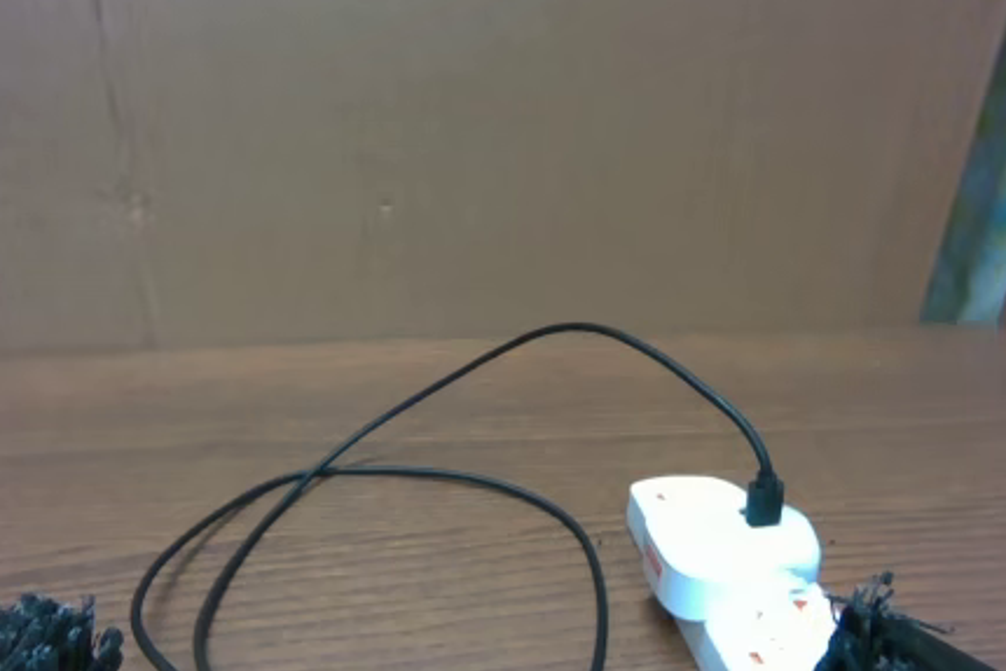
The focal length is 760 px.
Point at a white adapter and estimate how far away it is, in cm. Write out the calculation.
Location: (733, 573)
Endpoints: (691, 651), (814, 584)
Size in the image = √((814 − 691)² + (651 − 584)²) = 140 px
Physical size ≈ 5.8 cm
Depth = focal length × physical size ÷ size in the image = 760 × 5.8 ÷ 140 = 31.5 cm
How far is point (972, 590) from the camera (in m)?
0.367
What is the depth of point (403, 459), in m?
0.473
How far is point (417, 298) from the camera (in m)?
0.627
